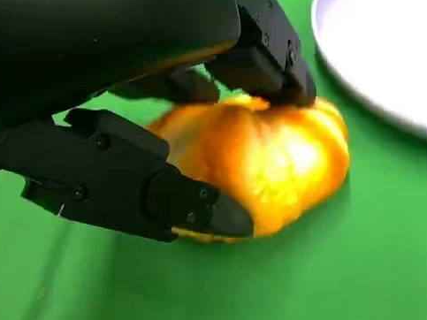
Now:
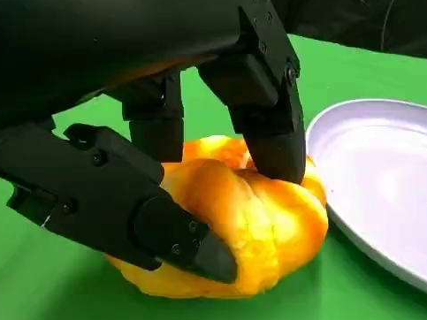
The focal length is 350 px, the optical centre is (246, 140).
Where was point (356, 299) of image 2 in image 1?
[382, 162]
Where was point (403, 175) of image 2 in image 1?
[420, 32]
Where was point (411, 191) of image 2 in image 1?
out of view
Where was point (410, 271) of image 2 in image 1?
out of view
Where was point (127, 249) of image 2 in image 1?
on the gripper
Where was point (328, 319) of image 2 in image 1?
[358, 184]
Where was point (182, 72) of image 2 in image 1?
out of view
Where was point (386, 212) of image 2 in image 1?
[405, 74]
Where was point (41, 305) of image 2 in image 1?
hidden
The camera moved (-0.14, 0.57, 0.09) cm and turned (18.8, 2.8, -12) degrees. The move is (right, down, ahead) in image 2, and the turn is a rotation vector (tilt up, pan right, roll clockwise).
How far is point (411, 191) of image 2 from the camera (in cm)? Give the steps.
Same point in image 1: out of view, so can't triangulate
Depth ≈ 24.8 cm
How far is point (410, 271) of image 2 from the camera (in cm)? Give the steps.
Same point in image 1: out of view, so can't triangulate
Depth ≈ 16.7 cm
